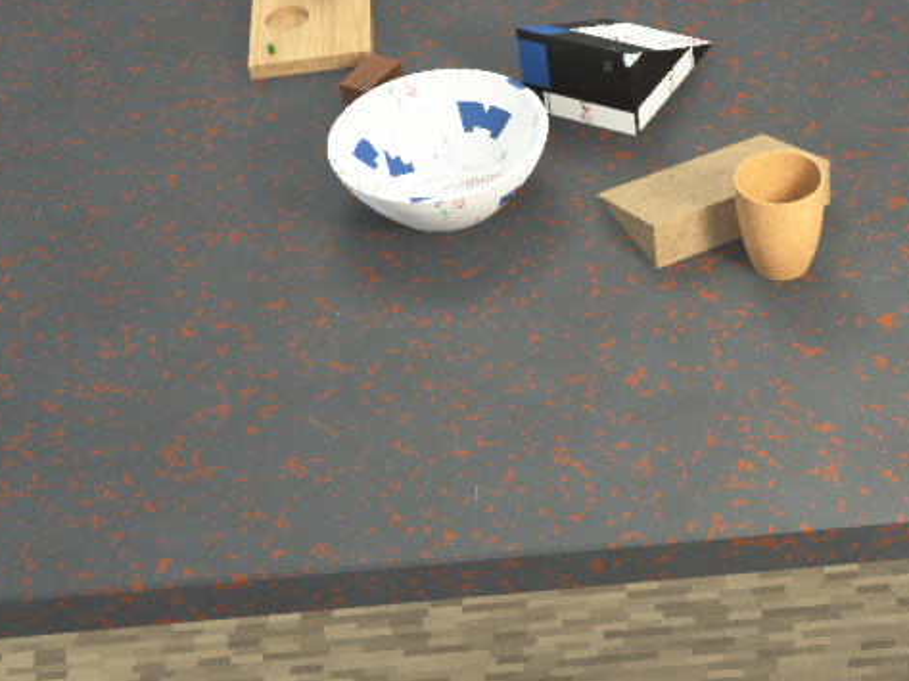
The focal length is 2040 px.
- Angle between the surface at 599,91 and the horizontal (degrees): 90
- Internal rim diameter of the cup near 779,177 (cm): 4.4
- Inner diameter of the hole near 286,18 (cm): 2.9
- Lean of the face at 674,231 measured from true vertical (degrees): 1
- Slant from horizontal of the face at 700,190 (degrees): 21
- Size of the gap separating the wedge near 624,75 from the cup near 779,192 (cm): 12.3
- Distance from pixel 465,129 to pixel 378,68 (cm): 9.2
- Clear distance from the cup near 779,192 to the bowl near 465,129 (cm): 11.8
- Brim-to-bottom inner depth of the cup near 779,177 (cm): 5.4
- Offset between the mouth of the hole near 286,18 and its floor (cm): 0.7
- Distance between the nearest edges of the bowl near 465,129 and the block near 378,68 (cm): 4.8
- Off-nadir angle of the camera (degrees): 48
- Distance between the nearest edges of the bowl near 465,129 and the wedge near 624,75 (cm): 2.8
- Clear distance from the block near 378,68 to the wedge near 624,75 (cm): 8.8
